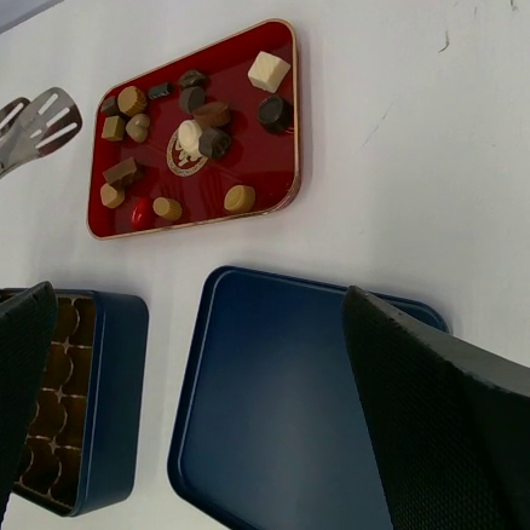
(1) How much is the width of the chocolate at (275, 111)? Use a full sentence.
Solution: The span of the chocolate at (275, 111) from edge to edge is 2.7 cm.
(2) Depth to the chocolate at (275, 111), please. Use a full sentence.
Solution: In this image, the depth of the chocolate at (275, 111) is roughly 37.3 cm.
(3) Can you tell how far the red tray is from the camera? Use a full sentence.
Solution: The camera is separated from the red tray by 39.1 cm.
